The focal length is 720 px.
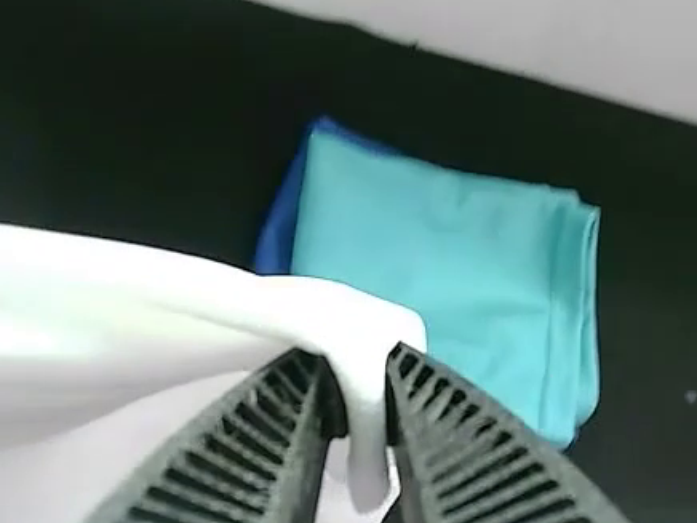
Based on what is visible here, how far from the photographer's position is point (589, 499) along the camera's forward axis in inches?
3.40

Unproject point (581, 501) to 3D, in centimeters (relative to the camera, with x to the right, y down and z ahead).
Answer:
(2.8, 2.9, 8.6)

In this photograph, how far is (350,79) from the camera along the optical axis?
459mm

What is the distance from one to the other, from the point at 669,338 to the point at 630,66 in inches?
8.01

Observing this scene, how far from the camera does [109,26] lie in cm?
42.6

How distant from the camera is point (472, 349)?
36.6cm

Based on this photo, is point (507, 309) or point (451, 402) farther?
point (507, 309)

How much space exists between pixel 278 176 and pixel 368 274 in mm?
93

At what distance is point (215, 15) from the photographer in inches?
17.75

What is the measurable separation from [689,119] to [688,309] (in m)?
0.179

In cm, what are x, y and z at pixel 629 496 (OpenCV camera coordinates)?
(15.5, 13.0, 39.2)

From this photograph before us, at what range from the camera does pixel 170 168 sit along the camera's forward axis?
1.308ft

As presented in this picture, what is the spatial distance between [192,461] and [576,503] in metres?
0.049

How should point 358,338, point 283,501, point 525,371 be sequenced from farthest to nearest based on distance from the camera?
point 525,371
point 358,338
point 283,501

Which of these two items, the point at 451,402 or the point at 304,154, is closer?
the point at 451,402

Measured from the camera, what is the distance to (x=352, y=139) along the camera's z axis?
416 millimetres

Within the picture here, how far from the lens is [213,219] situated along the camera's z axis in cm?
39.3

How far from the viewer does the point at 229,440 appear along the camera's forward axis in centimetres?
10.1

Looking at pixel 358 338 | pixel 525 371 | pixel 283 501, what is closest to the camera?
pixel 283 501

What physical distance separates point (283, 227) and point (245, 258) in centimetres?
2.7

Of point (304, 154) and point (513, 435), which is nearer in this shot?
point (513, 435)

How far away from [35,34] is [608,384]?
14.96 inches

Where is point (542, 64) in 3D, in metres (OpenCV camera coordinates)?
(0.144, -0.146, 0.520)
